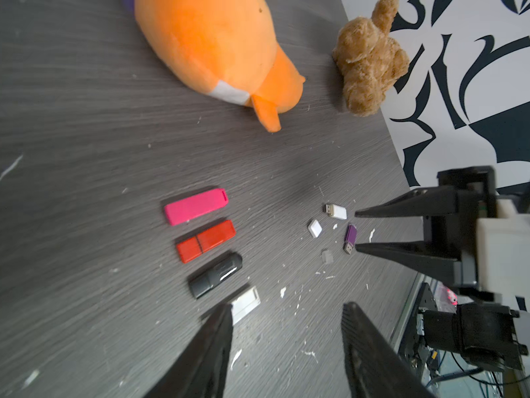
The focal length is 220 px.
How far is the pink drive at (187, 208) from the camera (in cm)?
19.6
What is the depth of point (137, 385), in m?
0.16
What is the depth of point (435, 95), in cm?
57.9
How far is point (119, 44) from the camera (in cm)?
20.0
